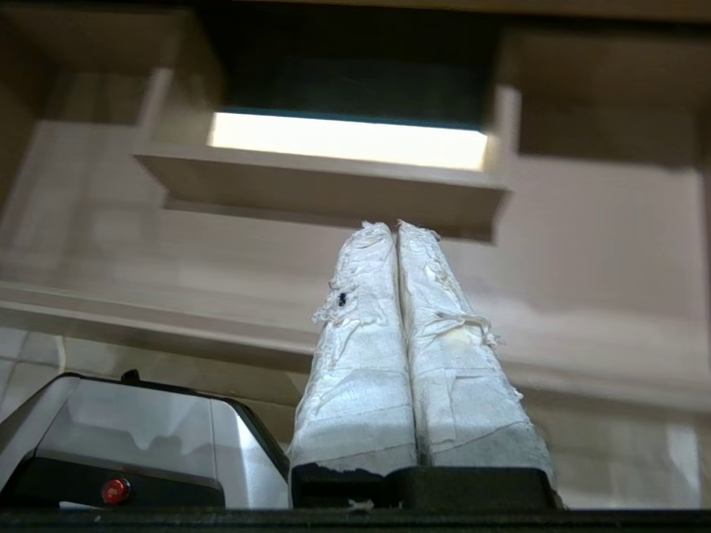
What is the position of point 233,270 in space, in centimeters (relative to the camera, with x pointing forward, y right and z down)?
(59.5, -15.1, 0.6)

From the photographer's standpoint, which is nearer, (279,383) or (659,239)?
(659,239)

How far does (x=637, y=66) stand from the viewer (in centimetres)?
54.0

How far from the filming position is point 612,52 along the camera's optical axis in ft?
1.72

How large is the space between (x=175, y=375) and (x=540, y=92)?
71.7 cm

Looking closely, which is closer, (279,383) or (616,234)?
(616,234)

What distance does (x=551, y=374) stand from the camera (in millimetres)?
403

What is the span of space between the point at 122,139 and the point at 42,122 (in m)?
0.13

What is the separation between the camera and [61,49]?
0.68 m

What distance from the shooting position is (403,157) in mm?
667

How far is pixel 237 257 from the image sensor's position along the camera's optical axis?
0.60 m

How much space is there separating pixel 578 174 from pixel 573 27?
17.2 centimetres

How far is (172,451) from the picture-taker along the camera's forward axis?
545 mm

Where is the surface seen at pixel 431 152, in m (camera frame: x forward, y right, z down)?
(0.664, 0.106, -0.158)

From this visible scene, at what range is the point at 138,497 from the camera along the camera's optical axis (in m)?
0.53

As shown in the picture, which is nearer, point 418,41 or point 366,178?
point 366,178

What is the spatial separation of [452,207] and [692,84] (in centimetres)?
32.3

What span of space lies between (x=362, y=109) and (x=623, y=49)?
1.096 ft

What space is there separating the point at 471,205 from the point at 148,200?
1.368ft

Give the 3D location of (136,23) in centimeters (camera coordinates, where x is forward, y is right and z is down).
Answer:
(60.0, -27.7, -30.8)

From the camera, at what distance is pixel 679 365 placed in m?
0.52
